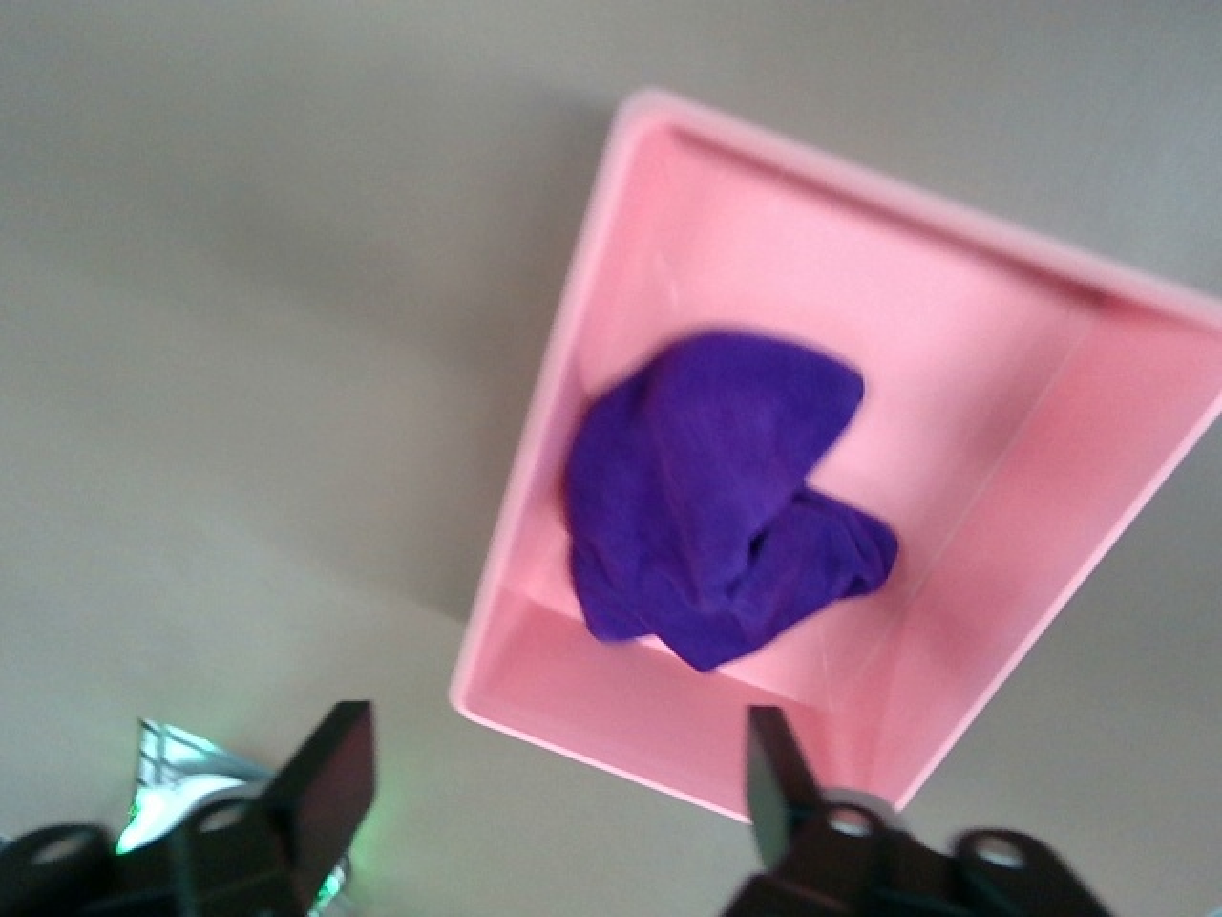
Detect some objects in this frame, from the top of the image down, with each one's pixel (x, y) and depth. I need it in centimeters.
1. pink plastic bin: [1028, 394]; 37.8 cm
2. purple cloth: [695, 524]; 38.5 cm

